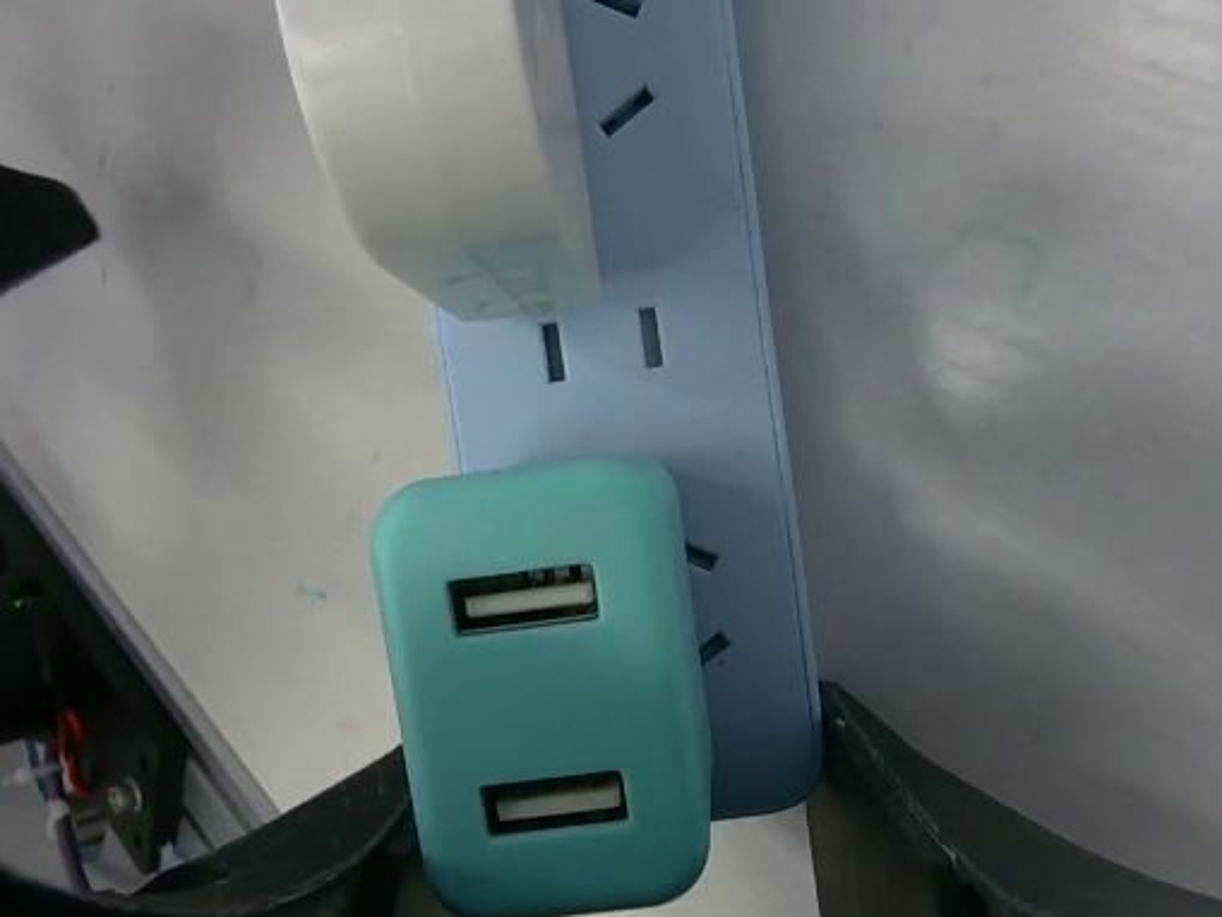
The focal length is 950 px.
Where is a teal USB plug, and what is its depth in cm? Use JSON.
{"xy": [534, 586], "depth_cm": 9.4}
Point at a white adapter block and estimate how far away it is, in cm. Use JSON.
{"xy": [438, 102], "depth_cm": 8.5}
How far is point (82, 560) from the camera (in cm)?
36.6
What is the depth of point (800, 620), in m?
0.126
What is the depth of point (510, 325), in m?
0.124
